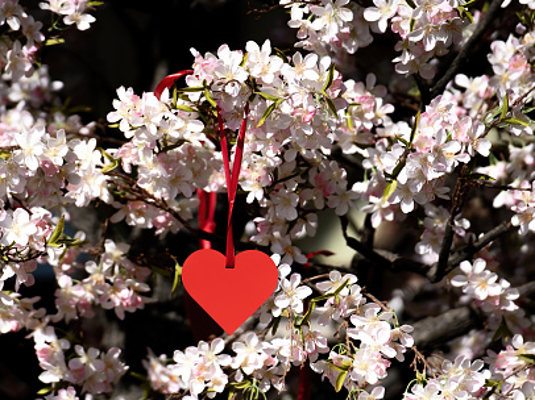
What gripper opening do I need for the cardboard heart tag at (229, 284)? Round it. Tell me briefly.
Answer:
7 centimeters or so.
